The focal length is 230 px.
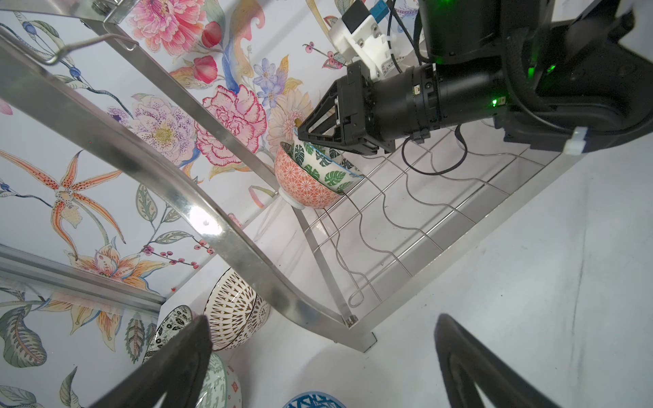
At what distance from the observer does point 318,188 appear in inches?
11.58

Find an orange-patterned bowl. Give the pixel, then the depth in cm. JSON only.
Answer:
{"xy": [300, 187], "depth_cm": 29.5}

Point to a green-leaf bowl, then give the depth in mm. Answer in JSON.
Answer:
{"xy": [319, 167], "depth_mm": 290}

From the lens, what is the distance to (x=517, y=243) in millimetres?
224

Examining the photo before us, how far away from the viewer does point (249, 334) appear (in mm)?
301

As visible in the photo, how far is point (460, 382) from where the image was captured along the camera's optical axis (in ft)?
0.27

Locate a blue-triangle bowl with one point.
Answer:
[314, 401]

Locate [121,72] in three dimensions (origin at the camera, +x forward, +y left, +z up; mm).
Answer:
(371, 327, 190)

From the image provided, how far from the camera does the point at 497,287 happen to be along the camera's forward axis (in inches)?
8.48

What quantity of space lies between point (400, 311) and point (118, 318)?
2.064 feet

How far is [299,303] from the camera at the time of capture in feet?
0.57

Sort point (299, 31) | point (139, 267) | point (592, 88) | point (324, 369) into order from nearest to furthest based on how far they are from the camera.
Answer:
point (592, 88), point (324, 369), point (299, 31), point (139, 267)

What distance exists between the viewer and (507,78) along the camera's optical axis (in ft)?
0.49

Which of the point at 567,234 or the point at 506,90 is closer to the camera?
the point at 506,90

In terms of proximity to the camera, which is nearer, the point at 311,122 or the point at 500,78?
the point at 500,78

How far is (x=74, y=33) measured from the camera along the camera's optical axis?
332 millimetres

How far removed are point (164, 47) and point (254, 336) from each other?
0.46m

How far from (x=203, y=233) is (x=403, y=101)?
7.52 inches

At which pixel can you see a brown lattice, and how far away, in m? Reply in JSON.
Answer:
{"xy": [233, 310], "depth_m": 0.371}

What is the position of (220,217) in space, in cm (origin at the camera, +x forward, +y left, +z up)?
(15.6, 7.0, -1.2)

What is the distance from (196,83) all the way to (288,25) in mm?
194
